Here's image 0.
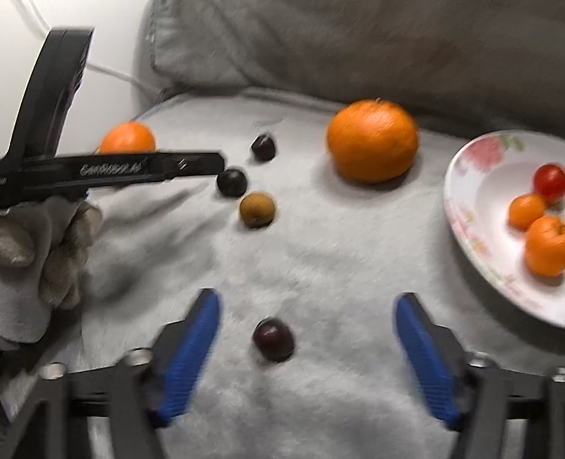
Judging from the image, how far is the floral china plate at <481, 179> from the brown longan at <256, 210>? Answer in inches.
6.5 inches
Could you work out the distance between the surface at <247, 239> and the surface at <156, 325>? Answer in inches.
3.5 inches
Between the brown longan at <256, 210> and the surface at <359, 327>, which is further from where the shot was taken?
The brown longan at <256, 210>
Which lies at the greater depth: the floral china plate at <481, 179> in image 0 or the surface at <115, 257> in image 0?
The surface at <115, 257> in image 0
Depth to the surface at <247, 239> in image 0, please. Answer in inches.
8.9 inches
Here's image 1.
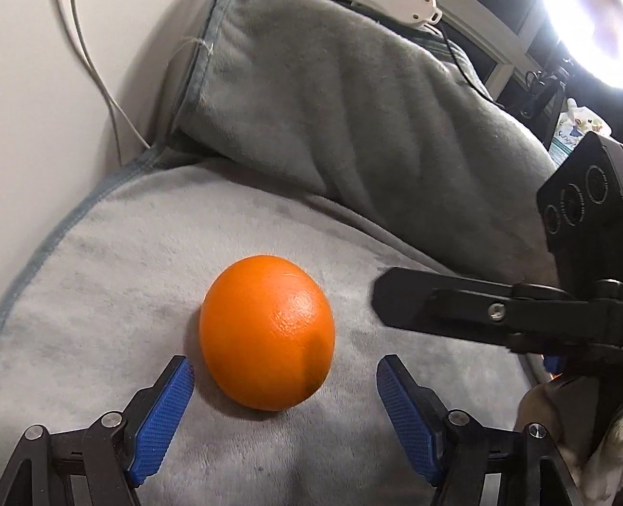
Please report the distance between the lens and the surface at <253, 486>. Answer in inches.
3.9 inches
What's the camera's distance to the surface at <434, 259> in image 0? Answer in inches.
7.1 inches
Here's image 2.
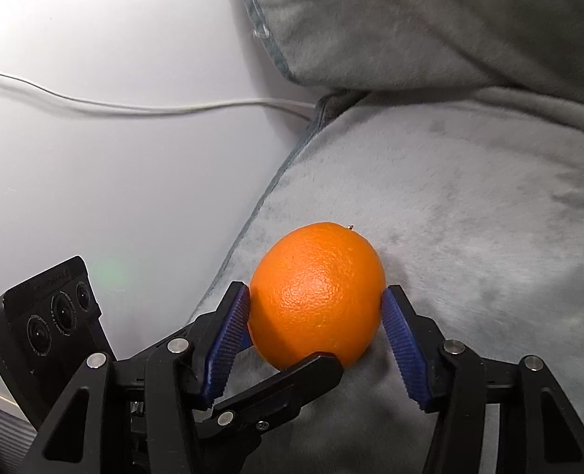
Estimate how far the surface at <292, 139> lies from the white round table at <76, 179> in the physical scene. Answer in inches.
8.8 inches
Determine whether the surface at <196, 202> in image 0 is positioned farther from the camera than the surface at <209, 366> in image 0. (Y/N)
Y
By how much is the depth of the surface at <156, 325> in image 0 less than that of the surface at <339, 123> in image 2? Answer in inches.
2.5 inches
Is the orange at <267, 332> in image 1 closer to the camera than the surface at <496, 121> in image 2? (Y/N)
Y
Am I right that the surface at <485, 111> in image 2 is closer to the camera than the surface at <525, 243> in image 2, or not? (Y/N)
N
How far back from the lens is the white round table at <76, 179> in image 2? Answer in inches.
8.0 inches
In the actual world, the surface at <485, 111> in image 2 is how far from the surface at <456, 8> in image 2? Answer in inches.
3.0 inches
